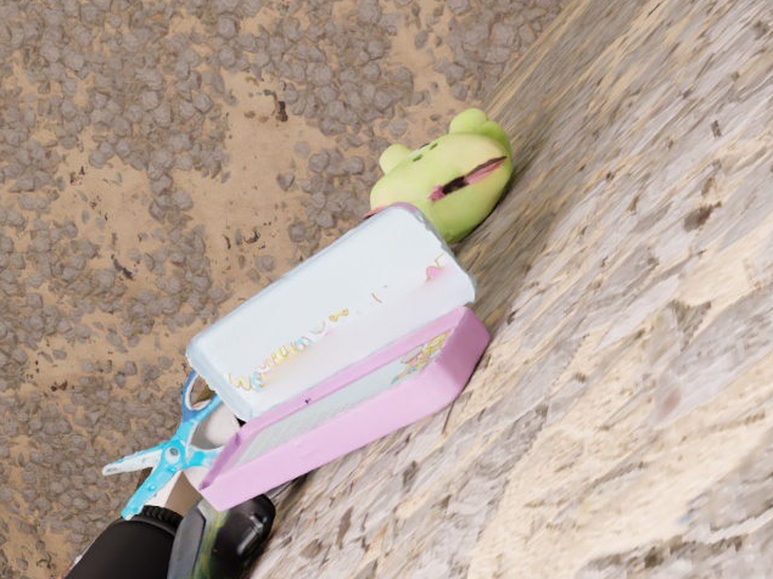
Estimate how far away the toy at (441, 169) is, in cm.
103.2
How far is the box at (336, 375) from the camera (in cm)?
65.3
